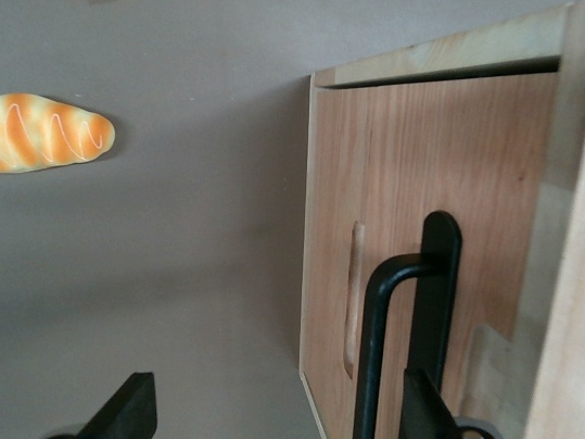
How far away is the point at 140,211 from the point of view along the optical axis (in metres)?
0.412

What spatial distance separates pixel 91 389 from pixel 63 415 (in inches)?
1.62

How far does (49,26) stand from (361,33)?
277mm

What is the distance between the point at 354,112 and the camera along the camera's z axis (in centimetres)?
29.9

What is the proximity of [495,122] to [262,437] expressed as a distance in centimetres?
48.1

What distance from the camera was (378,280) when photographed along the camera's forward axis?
0.184m

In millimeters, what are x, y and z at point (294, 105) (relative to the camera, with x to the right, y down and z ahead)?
(2, -112, 418)

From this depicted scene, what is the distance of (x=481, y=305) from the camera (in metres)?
0.160

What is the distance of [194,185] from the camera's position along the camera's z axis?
41.7 cm

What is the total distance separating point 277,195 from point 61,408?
1.047 ft

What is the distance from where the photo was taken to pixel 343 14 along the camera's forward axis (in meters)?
0.404

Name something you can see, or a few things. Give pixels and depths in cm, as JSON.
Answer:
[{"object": "top drawer", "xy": [424, 249], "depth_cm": 19.8}, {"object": "bread roll", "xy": [29, 135], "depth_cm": 34.4}]

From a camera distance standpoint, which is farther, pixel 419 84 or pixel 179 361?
pixel 179 361

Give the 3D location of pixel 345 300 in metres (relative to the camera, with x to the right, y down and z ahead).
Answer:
(0.042, 0.063, 0.327)

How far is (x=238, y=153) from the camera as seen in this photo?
418 millimetres

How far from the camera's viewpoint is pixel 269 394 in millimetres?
496

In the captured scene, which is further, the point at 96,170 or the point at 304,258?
the point at 304,258

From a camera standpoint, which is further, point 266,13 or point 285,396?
point 285,396
